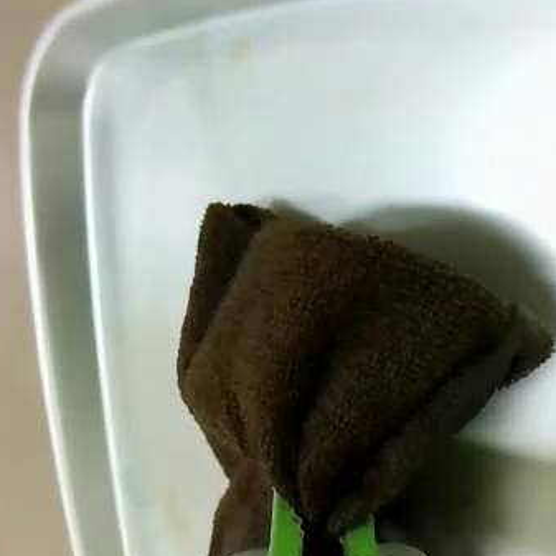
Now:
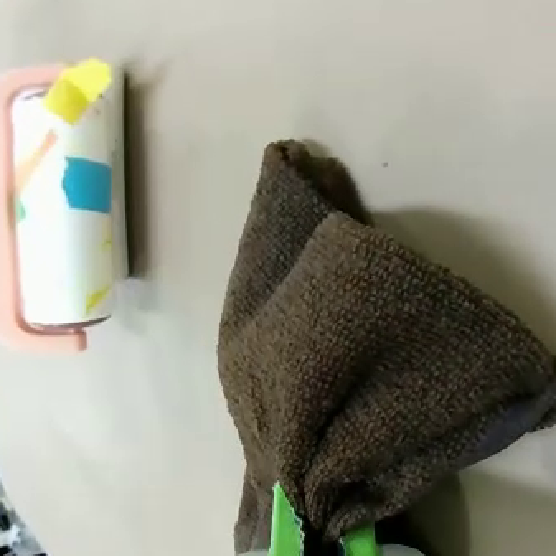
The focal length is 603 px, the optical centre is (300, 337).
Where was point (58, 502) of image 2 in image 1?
out of view
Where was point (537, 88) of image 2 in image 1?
[19, 187]
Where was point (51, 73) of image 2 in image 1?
out of view
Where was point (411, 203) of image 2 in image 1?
out of view
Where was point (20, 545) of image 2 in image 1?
out of view
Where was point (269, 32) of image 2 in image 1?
out of view
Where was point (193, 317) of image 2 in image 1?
out of view
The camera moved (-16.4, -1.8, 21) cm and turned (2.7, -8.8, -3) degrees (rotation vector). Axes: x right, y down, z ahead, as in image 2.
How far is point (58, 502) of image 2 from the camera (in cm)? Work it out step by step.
Match in image 1: out of view, so can't triangulate
Depth by eye ≈ 49.5 cm
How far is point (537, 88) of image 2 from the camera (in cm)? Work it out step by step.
Match in image 1: (19, 187)
Lens distortion: too large to triangulate
Depth by eye ≈ 12.8 cm
